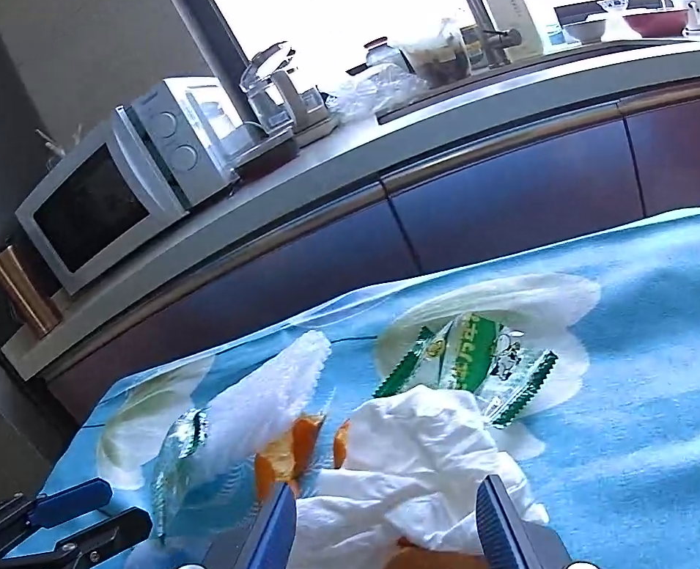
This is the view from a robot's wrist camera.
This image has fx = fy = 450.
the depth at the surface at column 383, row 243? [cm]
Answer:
Estimated at 59.2 centimetres.
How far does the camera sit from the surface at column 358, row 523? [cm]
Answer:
It's about 13.1 centimetres away.
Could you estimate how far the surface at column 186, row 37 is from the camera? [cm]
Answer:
The depth is 97.6 centimetres.
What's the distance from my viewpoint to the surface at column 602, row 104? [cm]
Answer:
Roughly 49.1 centimetres.
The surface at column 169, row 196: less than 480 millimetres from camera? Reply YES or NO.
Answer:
NO
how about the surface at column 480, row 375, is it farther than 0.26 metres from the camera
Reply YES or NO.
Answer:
NO
